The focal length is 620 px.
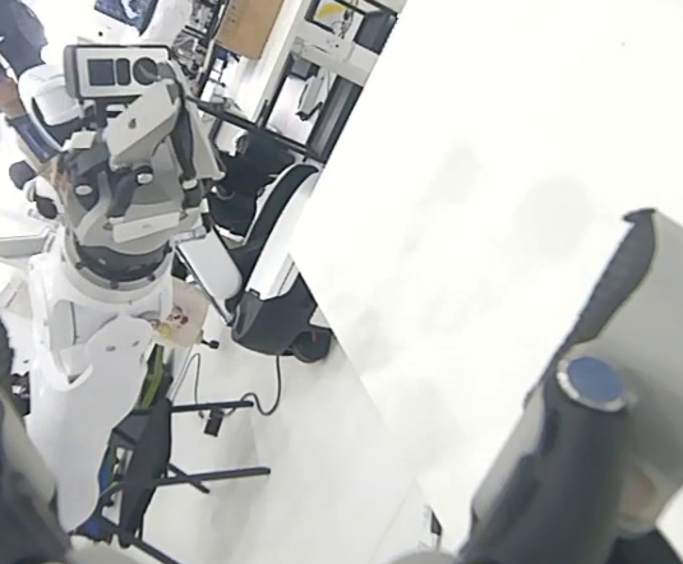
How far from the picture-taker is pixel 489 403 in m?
0.324

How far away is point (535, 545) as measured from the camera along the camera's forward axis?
69 millimetres

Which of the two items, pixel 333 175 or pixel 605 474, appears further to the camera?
pixel 333 175

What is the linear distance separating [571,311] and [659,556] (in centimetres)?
21.7

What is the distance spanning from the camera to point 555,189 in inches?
13.14

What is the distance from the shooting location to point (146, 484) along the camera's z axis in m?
2.317

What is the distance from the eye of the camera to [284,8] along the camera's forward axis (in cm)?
169.1

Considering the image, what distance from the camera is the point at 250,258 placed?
2106 millimetres

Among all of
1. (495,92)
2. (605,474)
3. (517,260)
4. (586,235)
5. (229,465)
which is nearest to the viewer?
(605,474)

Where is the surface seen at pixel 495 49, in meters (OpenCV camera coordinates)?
(0.119, -0.181, 0.439)

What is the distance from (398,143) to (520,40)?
0.152 m

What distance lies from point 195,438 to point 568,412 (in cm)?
350.9

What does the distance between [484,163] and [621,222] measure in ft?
0.435

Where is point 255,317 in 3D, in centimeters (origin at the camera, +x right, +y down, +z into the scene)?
(-27.2, 10.4, 188.1)

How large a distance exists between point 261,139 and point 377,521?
180.7 cm

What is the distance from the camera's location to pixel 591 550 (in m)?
0.070

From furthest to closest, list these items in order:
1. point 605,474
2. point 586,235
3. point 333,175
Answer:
point 333,175 → point 586,235 → point 605,474

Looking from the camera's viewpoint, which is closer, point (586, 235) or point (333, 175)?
point (586, 235)

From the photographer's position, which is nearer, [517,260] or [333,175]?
[517,260]

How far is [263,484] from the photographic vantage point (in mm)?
2399

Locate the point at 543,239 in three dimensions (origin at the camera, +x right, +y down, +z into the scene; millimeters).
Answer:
(111, -26, 330)

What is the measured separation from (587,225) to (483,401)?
10.7cm

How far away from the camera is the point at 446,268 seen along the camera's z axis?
0.402 meters
